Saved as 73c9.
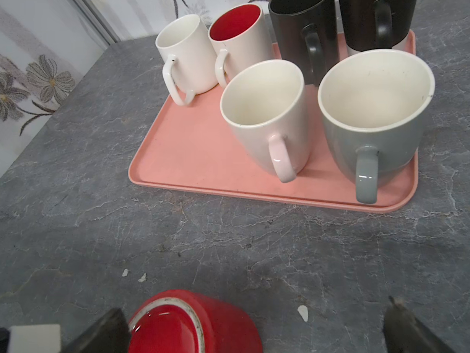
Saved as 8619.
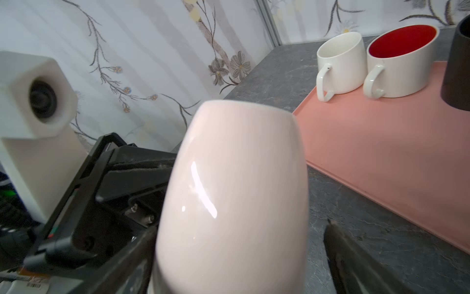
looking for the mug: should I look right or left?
Right
